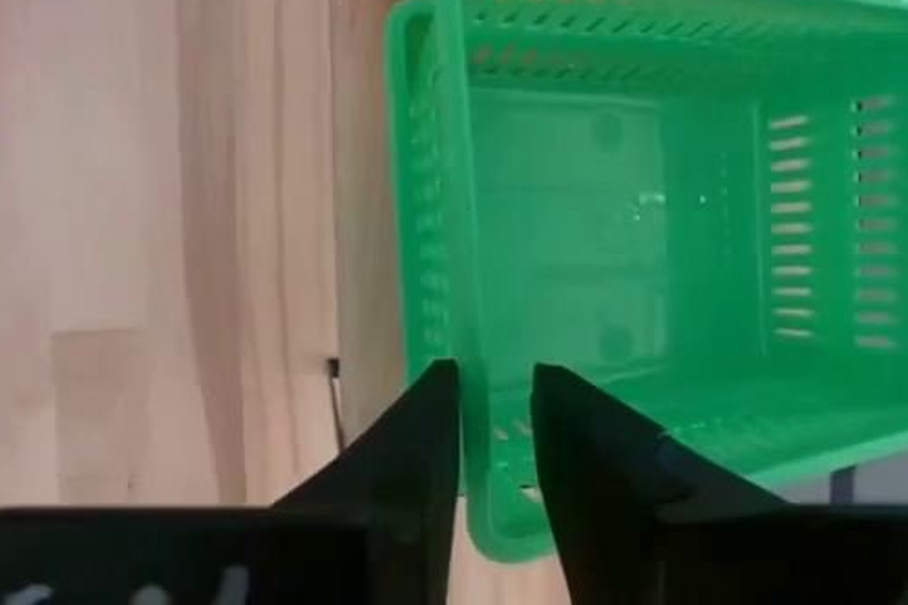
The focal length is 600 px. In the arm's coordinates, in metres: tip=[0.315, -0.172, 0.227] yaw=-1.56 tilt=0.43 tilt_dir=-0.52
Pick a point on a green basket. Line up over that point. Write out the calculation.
Green basket: pixel (682, 114)
Going straight down, the gripper lands at: (372, 314)
Offset right in the picture ≈ 0.093 m
Offset up in the picture ≈ 0.078 m
Picture right, in the arm's axes = (cos(yaw), sin(yaw)) = (cos(-1.56), sin(-1.56)) = (0.011, -1.000)
Picture up, in the arm's axes = (-sin(yaw), cos(yaw)) = (1.000, 0.011)
Move = offset right * picture right + offset up * picture up = 0.093 * (0.011, -1.000) + 0.078 * (1.000, 0.011) = (0.079, -0.092) m
Target = tip + move = (0.315, -0.172) + (0.079, -0.092) = (0.394, -0.264) m
Length of the move = sqrt(0.079^2 + (-0.092)^2) = 0.121 m
Lined up already (within 0.02 m)? 0.121 >= 0.02, so no
